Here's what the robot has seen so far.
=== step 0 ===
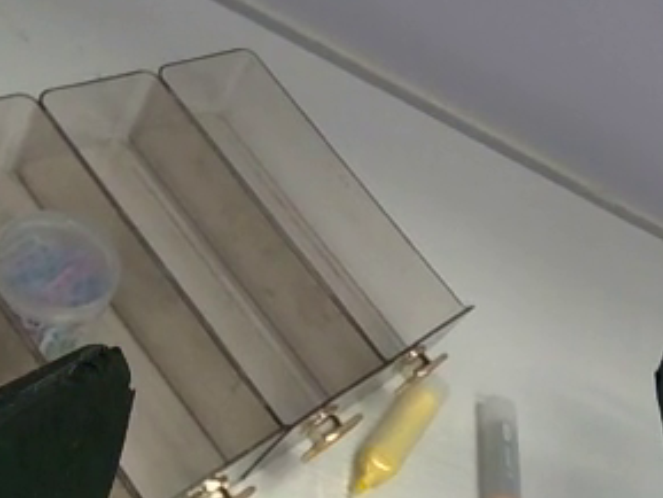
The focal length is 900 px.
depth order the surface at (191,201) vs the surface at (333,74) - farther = the surface at (333,74)
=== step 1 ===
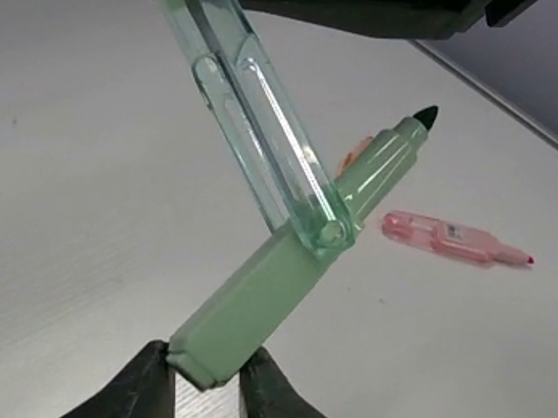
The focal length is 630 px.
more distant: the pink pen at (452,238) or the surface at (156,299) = the pink pen at (452,238)
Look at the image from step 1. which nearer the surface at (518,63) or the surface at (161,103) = the surface at (161,103)
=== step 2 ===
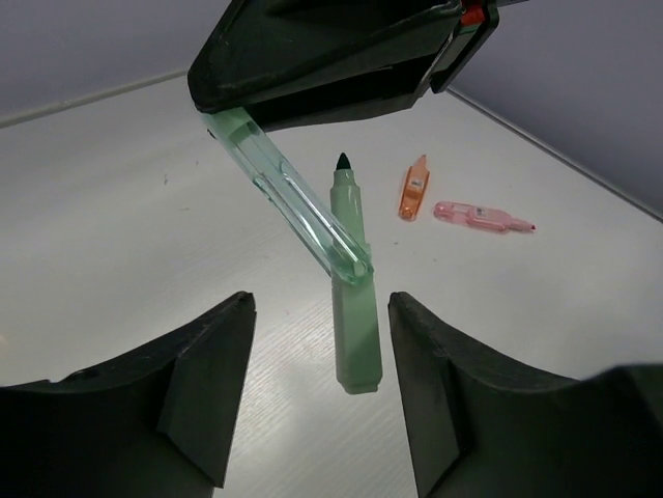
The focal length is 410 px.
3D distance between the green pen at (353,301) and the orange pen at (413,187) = 0.368 meters
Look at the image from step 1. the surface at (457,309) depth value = 0.443 meters
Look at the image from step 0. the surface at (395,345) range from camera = 0.578 meters
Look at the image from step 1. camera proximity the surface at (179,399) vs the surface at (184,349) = the surface at (184,349)
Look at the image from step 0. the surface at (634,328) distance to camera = 0.699 meters
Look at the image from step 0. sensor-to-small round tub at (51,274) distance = 0.440 meters
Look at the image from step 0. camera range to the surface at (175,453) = 0.467 meters
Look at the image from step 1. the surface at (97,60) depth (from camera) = 0.537 meters
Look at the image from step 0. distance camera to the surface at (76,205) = 0.489 meters
